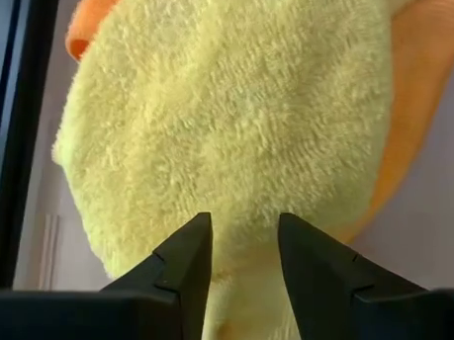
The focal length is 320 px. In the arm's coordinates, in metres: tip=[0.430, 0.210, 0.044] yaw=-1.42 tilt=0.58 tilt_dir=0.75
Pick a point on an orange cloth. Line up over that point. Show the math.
Orange cloth: at (431, 24)
Spot straight below the gripper: (249, 229)
Error right in the picture ≈ 0.065 m
Error up in the picture ≈ 0.078 m
Picture right, in the arm's axes = (cos(yaw), sin(yaw)) = (cos(-1.42), sin(-1.42)) = (0.150, -0.989)
Picture up, in the arm's axes = (-sin(yaw), cos(yaw)) = (0.989, 0.150)
Move = error right × picture right + error up × picture up = 0.065 × (0.150, -0.989) + 0.078 × (0.989, 0.150) = (0.087, -0.053) m
Goal = tip + move = (0.430, 0.210) + (0.087, -0.053) = (0.517, 0.157) m
Length of the move = √(0.087² + (-0.053)²) = 0.102 m
Lined up before the move (within 0.02 m)? 0.102 ≥ 0.02, so no
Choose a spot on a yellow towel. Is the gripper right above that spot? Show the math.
Yellow towel: at (225, 122)
Spot straight below the gripper: (249, 229)
Error right in the picture ≈ -0.008 m
Error up in the picture ≈ 0.039 m
Picture right, in the arm's axes = (cos(yaw), sin(yaw)) = (cos(-1.42), sin(-1.42)) = (0.150, -0.989)
Picture up, in the arm's axes = (-sin(yaw), cos(yaw)) = (0.989, 0.150)
Move = error right × picture right + error up × picture up = -0.008 × (0.150, -0.989) + 0.039 × (0.989, 0.150) = (0.037, 0.014) m
Goal = tip + move = (0.430, 0.210) + (0.037, 0.014) = (0.467, 0.224) m
Length of the move = √(0.037² + 0.014²) = 0.040 m
Lined up (within 0.02 m)? 0.040 ≥ 0.02, so no
